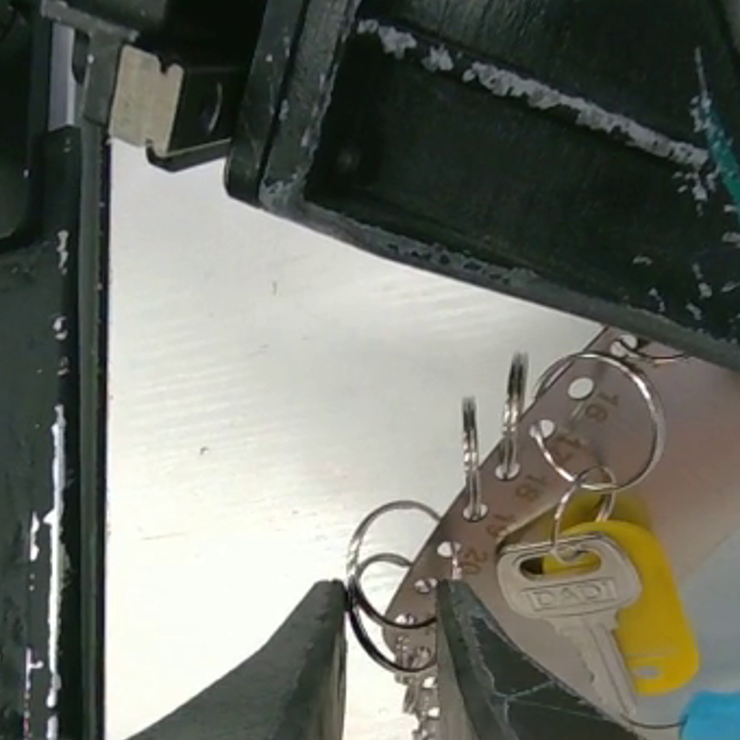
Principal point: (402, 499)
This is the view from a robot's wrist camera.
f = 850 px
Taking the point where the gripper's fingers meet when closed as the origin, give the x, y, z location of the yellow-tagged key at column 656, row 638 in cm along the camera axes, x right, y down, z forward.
5.0, 1.0, 1.1
